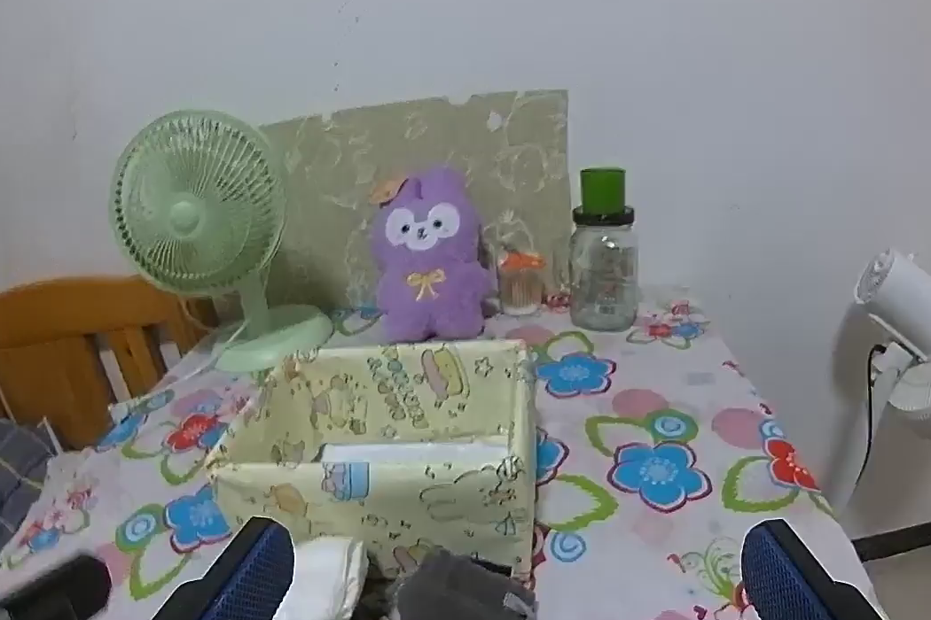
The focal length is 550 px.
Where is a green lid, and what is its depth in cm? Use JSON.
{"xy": [600, 187], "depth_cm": 56.8}
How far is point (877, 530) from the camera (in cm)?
103.8
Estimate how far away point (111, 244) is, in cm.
70.2
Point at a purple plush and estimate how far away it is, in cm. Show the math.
Pixel: (433, 283)
Opposite edges: (376, 259), (478, 250)
Span in the image = √((478 - 376)² + (259 - 250)²) = 102 px
Real span ≈ 12.4 cm
Distance = focal length × real span / span in the image = 550 × 12.4 / 102 = 66.9 cm
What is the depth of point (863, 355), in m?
0.799
